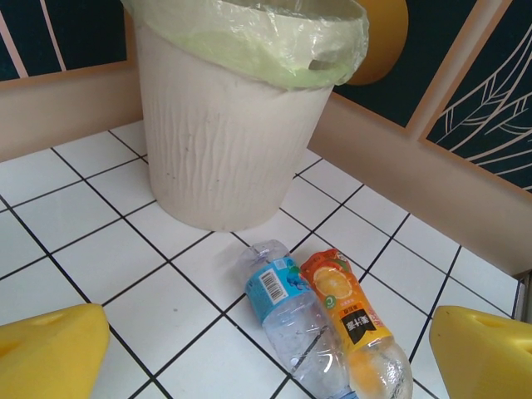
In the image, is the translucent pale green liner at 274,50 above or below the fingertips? above
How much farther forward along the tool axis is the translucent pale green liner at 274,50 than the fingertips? 24.3 cm
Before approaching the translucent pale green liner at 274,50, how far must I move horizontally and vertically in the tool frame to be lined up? right: 0.6 cm; up: 6.3 cm
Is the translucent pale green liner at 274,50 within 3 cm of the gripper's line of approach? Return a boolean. false
